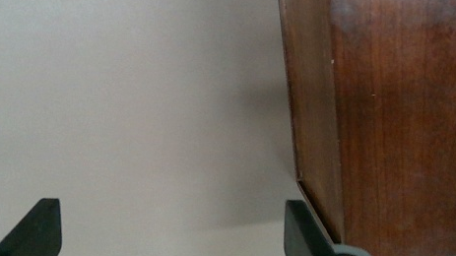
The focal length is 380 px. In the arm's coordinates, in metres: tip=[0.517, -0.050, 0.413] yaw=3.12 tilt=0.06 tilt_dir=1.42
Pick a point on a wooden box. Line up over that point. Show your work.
Wooden box: at (395, 13)
Where the gripper would land: (191, 75)
Gap right in the image ≈ 0.195 m
Gap up in the image ≈ 0.086 m
Image right, in the arm's axes = (cos(yaw), sin(yaw)) = (cos(3.12), sin(3.12)) = (-1.000, 0.022)
Image up, in the arm's axes = (-sin(yaw), cos(yaw)) = (-0.022, -1.000)
Move = gap right · image right + gap up · image up = 0.195 · (-1.000, 0.022) + 0.086 · (-0.022, -1.000) = (-0.197, -0.082) m
New position = tip + move = (0.517, -0.050) + (-0.197, -0.082) = (0.320, -0.132) m
Length of the move = √((-0.197)² + (-0.082)²) = 0.213 m
Lined up before the move (within 0.02 m)? 0.213 ≥ 0.02, so no
